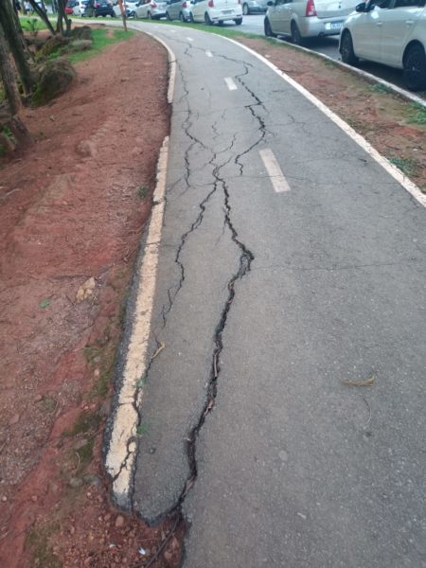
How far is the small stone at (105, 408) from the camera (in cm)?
295.9
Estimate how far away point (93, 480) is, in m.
2.541
